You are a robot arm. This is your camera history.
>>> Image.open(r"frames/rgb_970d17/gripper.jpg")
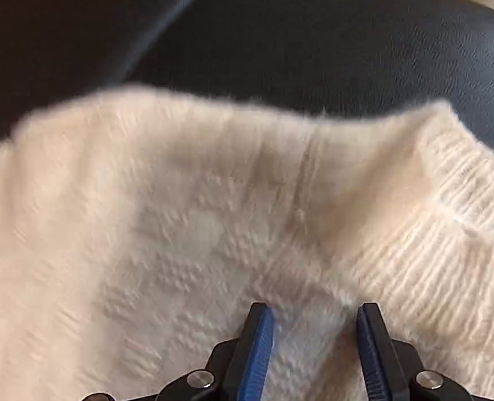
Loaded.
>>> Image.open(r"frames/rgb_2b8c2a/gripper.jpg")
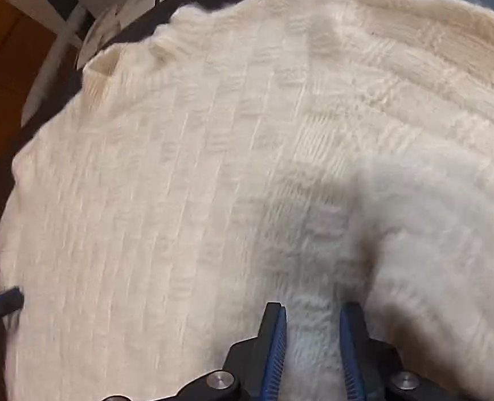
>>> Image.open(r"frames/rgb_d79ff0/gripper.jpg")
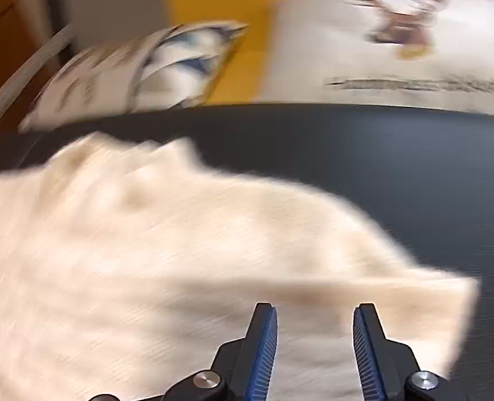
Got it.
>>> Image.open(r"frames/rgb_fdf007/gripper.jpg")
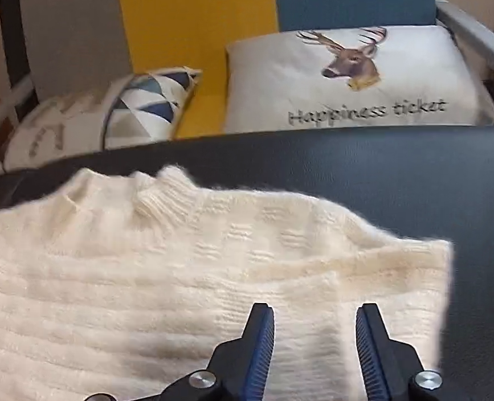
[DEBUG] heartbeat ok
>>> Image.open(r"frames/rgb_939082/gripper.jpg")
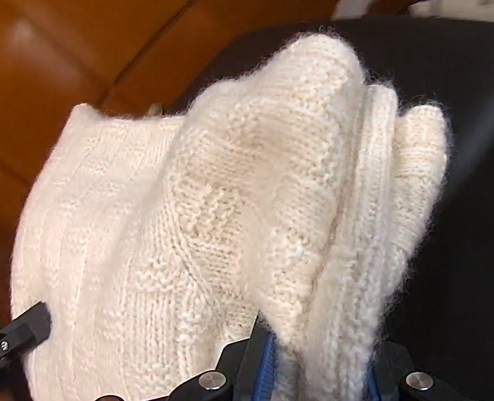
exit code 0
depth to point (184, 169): 143 mm
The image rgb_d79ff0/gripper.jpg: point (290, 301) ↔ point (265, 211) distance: 53 mm
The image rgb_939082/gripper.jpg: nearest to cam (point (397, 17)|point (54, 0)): point (397, 17)
